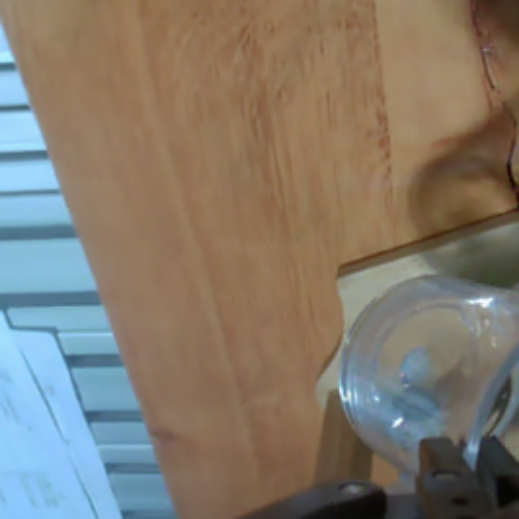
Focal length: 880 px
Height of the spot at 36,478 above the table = 0.000 metres
